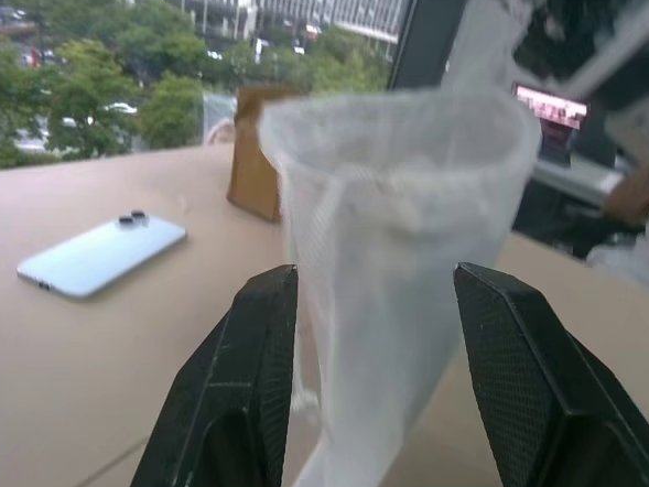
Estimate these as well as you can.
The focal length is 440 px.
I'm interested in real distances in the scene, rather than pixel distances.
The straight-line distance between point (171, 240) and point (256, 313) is 0.364 meters.
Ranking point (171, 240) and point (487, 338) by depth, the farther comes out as point (171, 240).
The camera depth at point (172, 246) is 0.416 meters.
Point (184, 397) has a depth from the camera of 0.062 meters.
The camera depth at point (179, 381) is 0.065 meters.
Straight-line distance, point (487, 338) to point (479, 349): 0.005 meters.
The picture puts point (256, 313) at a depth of 0.074 meters.
